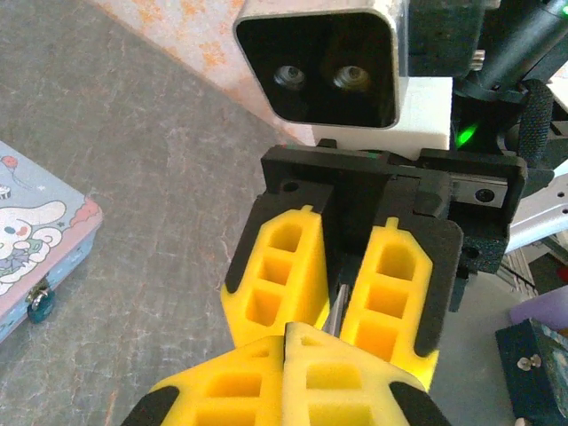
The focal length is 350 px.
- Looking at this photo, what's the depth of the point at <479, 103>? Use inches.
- 7.4 inches
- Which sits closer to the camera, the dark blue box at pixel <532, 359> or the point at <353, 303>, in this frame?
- the point at <353, 303>
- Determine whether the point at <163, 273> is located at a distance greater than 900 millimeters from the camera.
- no
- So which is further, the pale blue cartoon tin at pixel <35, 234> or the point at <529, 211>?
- the point at <529, 211>
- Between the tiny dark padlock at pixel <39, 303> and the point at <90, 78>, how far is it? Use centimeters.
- 37.0 centimeters
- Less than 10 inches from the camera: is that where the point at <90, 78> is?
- no
